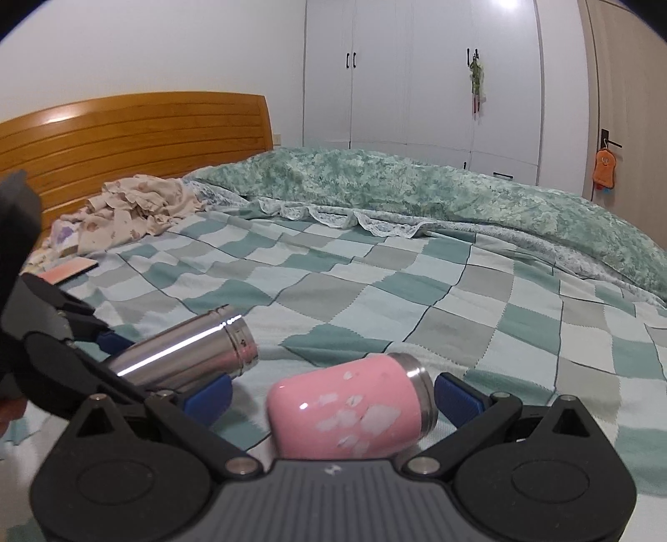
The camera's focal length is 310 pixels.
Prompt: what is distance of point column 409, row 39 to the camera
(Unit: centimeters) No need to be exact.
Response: Somewhere near 144 centimeters.

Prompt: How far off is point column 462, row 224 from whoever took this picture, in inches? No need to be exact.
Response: Maybe 27 inches.

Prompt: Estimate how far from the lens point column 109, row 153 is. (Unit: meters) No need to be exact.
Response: Point column 109, row 153 sits about 1.01 meters away.

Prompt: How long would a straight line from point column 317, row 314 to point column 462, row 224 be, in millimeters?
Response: About 475 millimeters apart.

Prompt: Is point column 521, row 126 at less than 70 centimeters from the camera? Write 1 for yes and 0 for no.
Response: 0

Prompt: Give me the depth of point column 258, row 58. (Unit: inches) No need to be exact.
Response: I'd estimate 62 inches.

